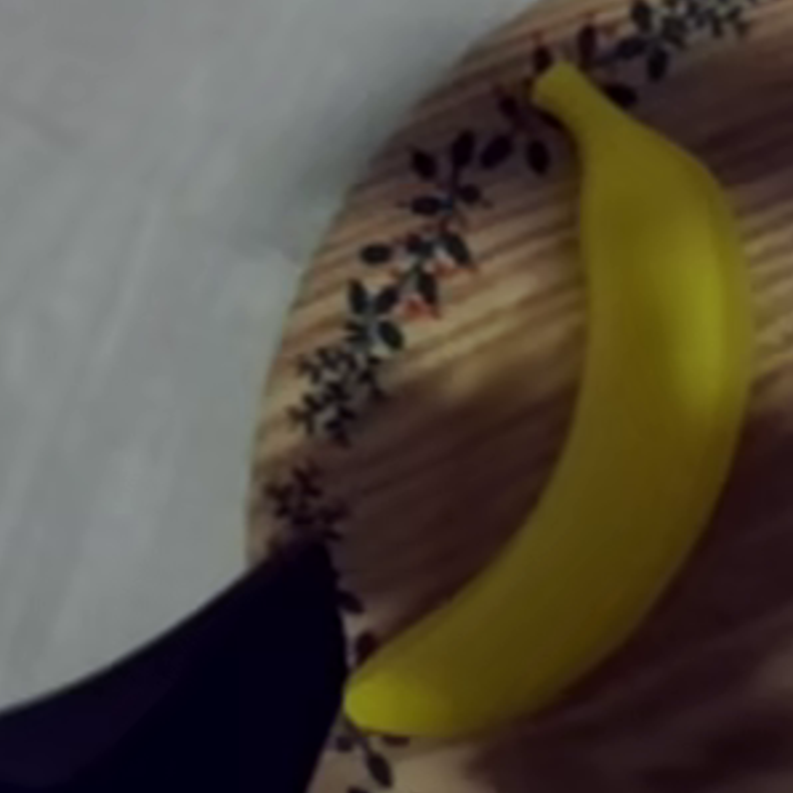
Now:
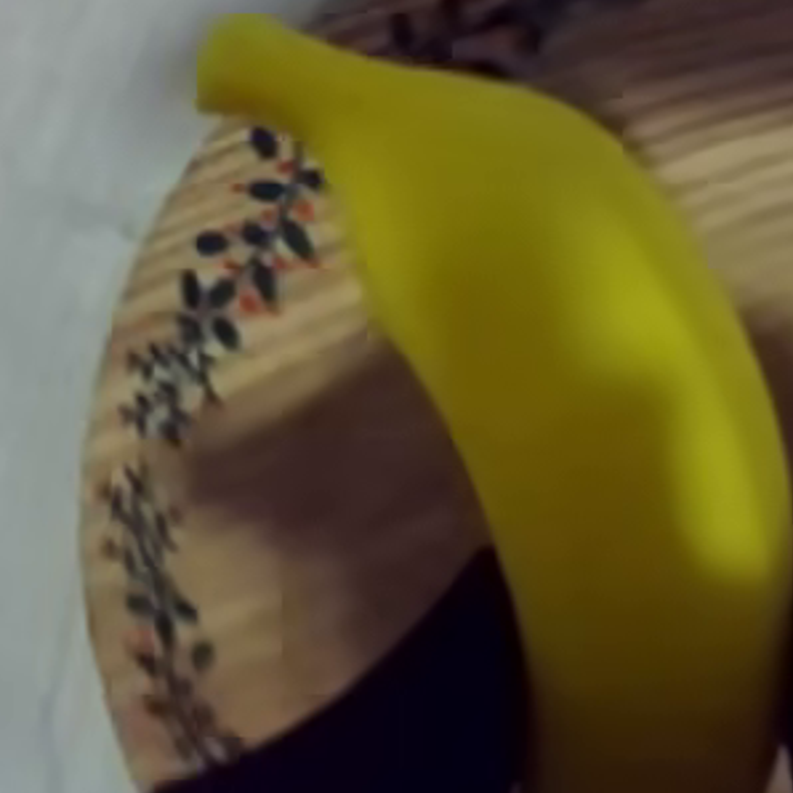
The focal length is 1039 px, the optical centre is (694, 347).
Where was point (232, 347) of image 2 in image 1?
[397, 348]
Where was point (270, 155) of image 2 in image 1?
[429, 175]
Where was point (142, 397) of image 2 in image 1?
[310, 398]
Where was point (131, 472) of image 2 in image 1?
[300, 472]
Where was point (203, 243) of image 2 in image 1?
[369, 254]
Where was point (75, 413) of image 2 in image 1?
[241, 423]
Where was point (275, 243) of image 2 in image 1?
[436, 252]
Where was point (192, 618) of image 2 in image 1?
[351, 607]
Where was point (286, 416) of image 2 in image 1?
[444, 410]
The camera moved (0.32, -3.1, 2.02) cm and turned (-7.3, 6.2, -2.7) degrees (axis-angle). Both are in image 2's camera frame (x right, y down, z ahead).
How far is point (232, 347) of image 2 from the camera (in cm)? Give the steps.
Match in image 1: (397, 348)
Lens distortion: too large to triangulate
Depth ≈ 19.2 cm
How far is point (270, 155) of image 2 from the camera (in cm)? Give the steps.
Match in image 1: (429, 175)
Lens distortion: too large to triangulate
Depth ≈ 18.7 cm
